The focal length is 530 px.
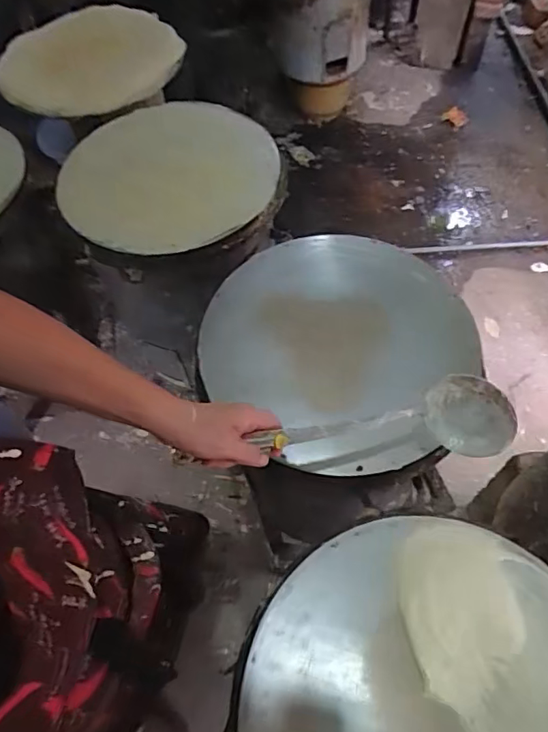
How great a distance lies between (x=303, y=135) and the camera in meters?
2.267

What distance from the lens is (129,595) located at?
520 millimetres

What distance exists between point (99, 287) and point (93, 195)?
558 mm

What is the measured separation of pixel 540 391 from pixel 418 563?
49.20 inches

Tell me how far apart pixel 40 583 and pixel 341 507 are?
612 mm

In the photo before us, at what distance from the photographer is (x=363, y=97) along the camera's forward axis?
236.8 cm

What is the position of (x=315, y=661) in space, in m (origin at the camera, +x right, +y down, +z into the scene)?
(0.043, 0.307, 0.556)

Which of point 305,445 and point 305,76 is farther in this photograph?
point 305,76

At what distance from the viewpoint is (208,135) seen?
0.976 meters

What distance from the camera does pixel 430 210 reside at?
6.727ft

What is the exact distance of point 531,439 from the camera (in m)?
1.575

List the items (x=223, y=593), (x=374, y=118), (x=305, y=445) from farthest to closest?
1. (x=374, y=118)
2. (x=223, y=593)
3. (x=305, y=445)

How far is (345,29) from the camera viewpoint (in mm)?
1961

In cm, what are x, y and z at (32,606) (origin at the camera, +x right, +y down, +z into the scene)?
(-12.4, 12.3, 27.5)

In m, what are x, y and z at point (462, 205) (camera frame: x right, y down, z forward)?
(0.739, -0.631, 2.041)

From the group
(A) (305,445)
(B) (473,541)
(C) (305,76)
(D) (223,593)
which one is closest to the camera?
(B) (473,541)

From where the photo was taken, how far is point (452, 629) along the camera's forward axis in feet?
1.807

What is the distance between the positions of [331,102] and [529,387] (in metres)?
1.441

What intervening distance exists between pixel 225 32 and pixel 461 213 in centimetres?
136.3

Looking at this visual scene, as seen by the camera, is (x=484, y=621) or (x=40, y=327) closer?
(x=40, y=327)

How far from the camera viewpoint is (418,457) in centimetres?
66.8

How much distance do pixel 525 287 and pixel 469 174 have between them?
64.6 centimetres

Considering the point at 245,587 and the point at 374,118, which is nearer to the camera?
the point at 245,587
